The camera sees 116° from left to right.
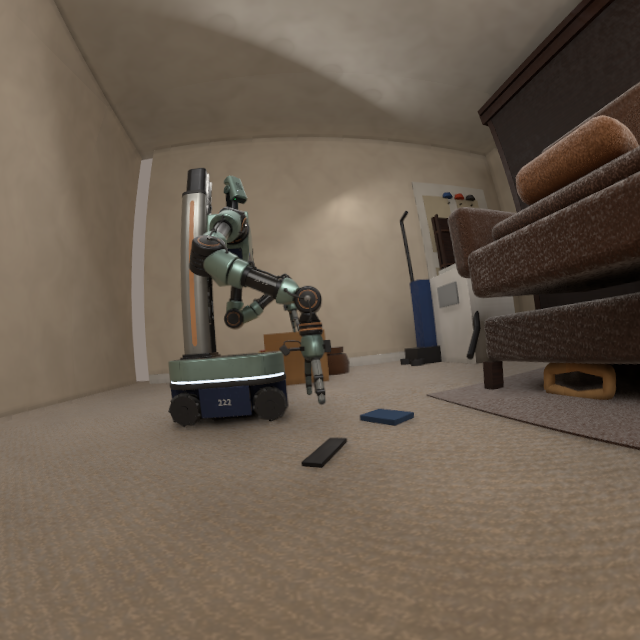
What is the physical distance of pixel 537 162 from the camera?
861mm

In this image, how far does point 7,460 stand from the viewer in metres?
0.506

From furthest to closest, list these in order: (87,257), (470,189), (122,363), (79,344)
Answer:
(470,189) → (122,363) → (87,257) → (79,344)

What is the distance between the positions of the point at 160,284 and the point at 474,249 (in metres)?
2.842

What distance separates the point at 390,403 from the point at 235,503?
84.9cm

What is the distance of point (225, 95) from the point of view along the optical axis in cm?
239.2

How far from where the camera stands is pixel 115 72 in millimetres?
1694

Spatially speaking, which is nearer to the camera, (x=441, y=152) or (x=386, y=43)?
(x=386, y=43)

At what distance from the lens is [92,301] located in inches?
83.55

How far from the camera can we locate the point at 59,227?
63.64 inches

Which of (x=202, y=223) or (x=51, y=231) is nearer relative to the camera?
(x=202, y=223)

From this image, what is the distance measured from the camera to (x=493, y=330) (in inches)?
43.56

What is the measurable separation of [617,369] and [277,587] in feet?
4.786

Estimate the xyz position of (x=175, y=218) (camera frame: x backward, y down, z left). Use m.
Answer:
(-2.981, -1.074, 1.529)

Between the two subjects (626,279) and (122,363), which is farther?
(122,363)

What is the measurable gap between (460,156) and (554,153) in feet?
11.390

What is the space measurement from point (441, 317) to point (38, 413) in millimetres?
2889

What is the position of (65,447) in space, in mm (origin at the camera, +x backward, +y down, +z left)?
(-707, 401, 801)

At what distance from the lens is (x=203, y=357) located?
115.8cm

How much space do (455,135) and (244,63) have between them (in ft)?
8.775

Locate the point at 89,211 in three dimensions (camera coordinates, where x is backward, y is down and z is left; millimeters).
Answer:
(-2026, -902, 1917)

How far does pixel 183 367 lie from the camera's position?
105.5 cm

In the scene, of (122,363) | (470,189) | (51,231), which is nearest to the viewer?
(51,231)
